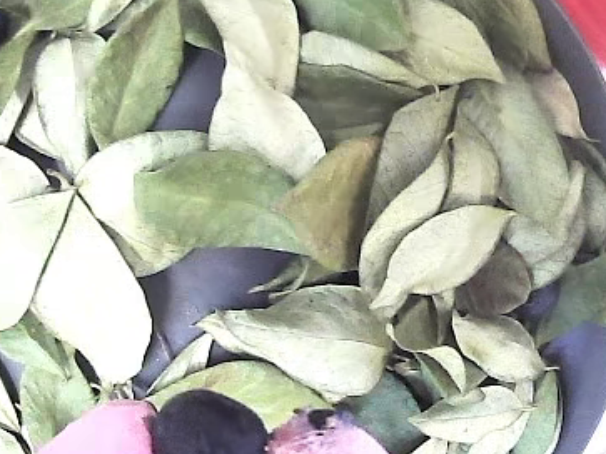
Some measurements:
If you stretched a string from the spot at pixel column 156, row 60 straight to the leaves at column 224, row 199, how long would it be?
3.9cm

Give the depth of the leaves at column 224, row 199 relative to the camera.
13.4cm

What's the straight distance from the spot at pixel column 30, row 146 over to the spot at pixel column 403, row 74?
9.1cm

